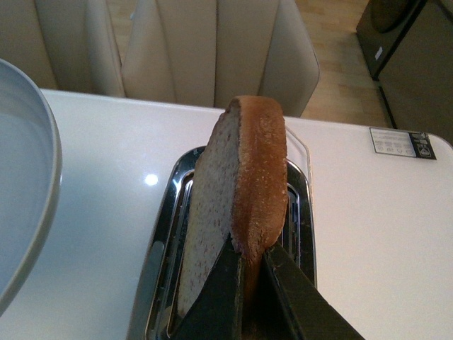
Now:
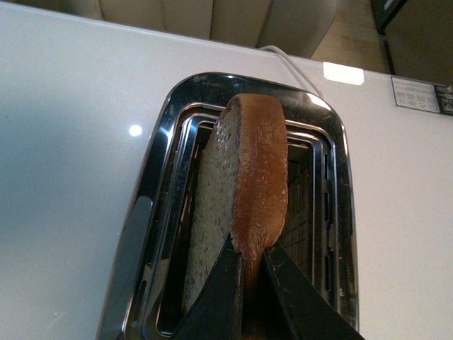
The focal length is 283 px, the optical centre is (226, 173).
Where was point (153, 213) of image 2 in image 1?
[165, 252]
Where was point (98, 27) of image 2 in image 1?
[121, 104]
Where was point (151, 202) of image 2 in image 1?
[163, 246]
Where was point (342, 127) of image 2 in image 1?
[306, 182]
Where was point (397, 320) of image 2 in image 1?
out of view
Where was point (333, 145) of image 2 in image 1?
[298, 196]
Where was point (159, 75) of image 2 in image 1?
[171, 139]
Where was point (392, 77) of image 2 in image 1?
[370, 128]
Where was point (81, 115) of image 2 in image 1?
[108, 176]
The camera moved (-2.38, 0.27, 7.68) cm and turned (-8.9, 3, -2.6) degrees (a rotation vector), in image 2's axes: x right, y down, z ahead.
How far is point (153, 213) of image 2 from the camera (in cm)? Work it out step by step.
Same point in image 1: (165, 252)
Lens distortion: small
Without the rotation = (165, 252) rotated by (8.9, -3, 2.6) degrees = (149, 204)
Parallax in y = 204 - 213 = -9 px, too small to triangulate
Depth: about 17.4 cm
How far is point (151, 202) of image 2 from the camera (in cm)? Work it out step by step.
Same point in image 1: (163, 246)
Lens distortion: small
Without the rotation = (163, 246) rotated by (8.9, -3, 2.6) degrees = (147, 198)
Parallax in x = 147 - 151 = -4 px, too small to triangulate
Depth: about 17.7 cm
